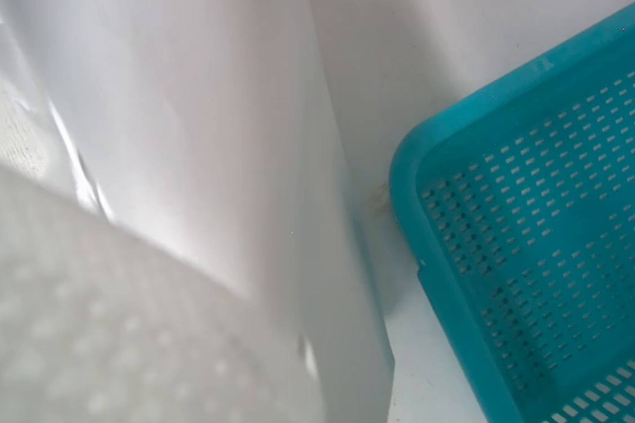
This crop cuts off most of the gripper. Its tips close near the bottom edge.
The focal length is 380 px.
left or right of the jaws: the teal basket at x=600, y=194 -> right
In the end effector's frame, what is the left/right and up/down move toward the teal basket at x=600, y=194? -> 27 centimeters to the right and 5 centimeters down
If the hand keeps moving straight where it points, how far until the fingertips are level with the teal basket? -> 23 centimeters
